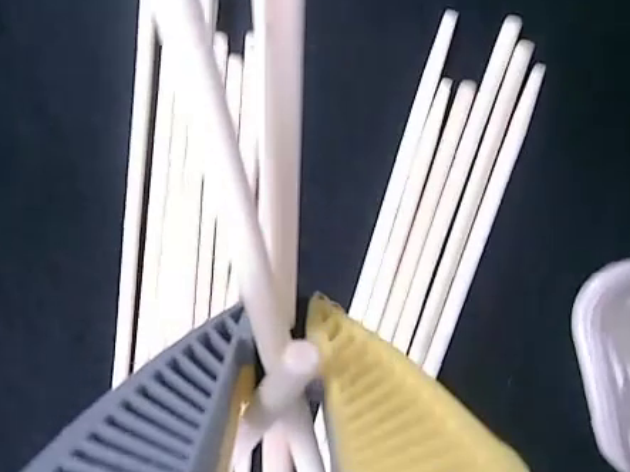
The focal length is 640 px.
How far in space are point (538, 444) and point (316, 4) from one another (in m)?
0.169

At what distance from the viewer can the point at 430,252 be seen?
0.218m

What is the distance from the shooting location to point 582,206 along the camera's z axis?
214mm

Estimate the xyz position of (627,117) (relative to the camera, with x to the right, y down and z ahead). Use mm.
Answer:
(101, -38, 208)

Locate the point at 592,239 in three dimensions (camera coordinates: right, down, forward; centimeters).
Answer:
(9.2, 0.1, 21.5)

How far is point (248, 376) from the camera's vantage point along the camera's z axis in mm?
123

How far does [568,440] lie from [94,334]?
0.174 meters

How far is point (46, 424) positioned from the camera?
249 millimetres

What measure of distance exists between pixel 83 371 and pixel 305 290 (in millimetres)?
91

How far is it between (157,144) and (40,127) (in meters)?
0.045

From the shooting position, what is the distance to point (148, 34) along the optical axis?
0.224 m

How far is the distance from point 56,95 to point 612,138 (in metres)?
0.193

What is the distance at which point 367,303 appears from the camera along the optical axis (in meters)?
0.223

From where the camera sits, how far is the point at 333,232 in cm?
22.4

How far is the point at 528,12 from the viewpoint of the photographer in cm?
20.7

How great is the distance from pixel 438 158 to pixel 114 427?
0.148 m

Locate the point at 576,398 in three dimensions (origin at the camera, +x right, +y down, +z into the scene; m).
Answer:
(0.090, 0.056, 0.222)

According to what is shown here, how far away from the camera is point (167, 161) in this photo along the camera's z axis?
0.228 metres
